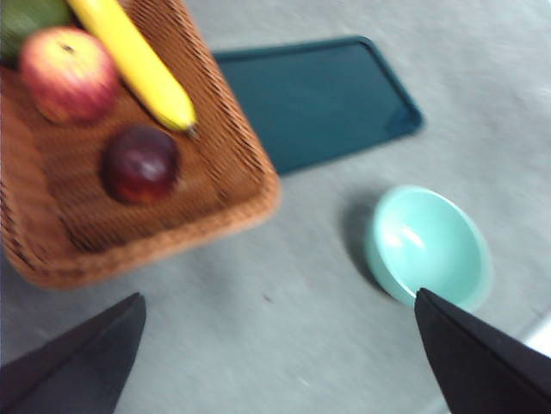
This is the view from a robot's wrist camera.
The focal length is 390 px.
Input: How far are the pincers' tips from the plum, in cm?
Output: 20.6
Input: right of the claw: the basket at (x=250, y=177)?
Output: No.
Input: Along the gripper's pointing direction, would the banana lie beyond a 10 cm advance?
Output: Yes.
Input: How far off is the apple from the fingertips in each gripper direction, in cm? Count left and down and forward as positive.
Output: (+16.1, -6.3, +20.5)
